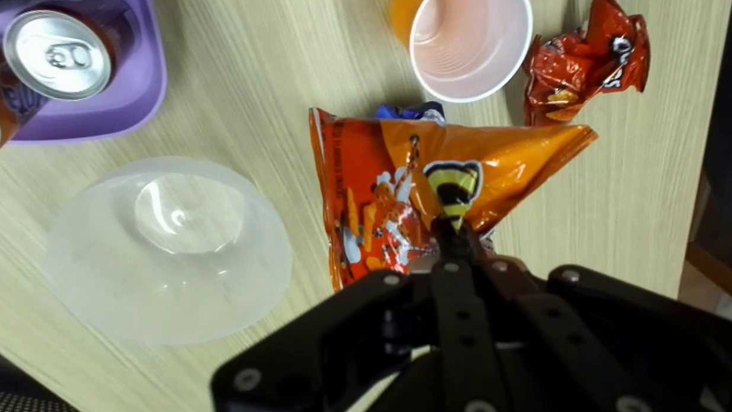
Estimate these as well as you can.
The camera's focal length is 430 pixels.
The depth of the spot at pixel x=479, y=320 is 10 centimeters.
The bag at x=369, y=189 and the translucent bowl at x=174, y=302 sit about 35 centimeters from each other.
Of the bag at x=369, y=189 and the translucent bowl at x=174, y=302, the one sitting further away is the translucent bowl.
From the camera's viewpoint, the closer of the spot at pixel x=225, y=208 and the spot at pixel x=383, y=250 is the spot at pixel x=383, y=250.
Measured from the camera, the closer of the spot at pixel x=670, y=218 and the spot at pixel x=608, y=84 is the spot at pixel x=608, y=84.
